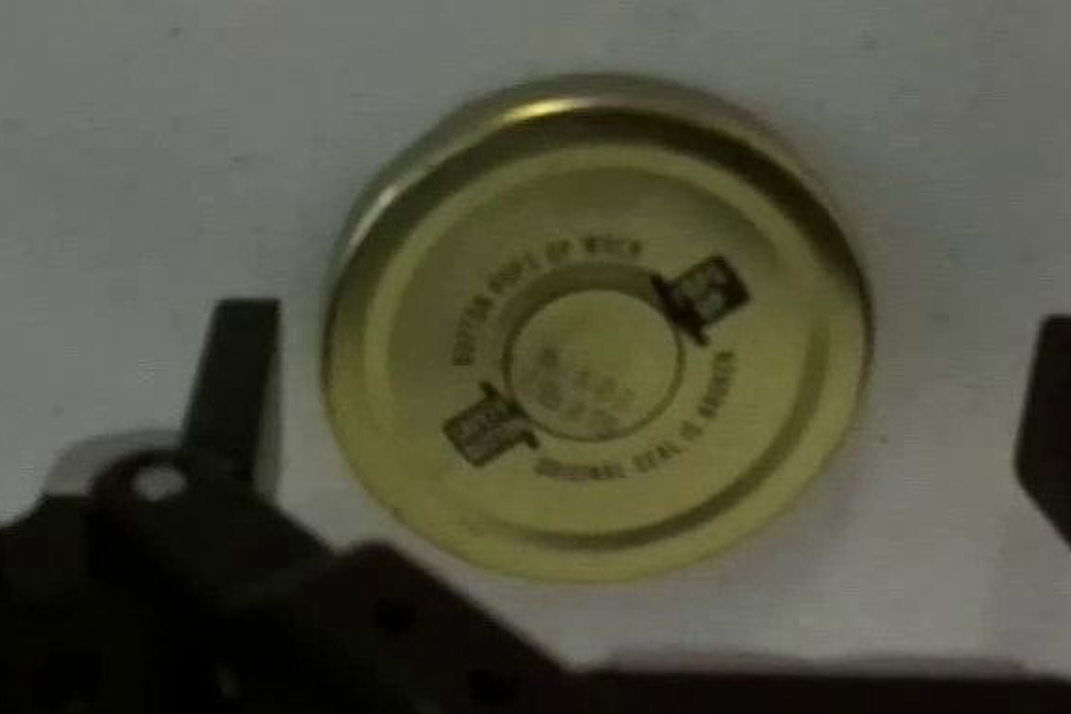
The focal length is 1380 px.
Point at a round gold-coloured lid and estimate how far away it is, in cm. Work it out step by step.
Pixel: (597, 317)
Opposite edges: (327, 328), (869, 328)
Size in the image = 869 − 327 = 542 px
Real size ≈ 6.5 cm
Distance = focal length × real size ÷ size in the image = 1380 × 6.5 ÷ 542 = 16.5 cm
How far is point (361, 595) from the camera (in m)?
0.093
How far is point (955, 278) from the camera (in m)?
0.172
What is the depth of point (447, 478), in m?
0.173
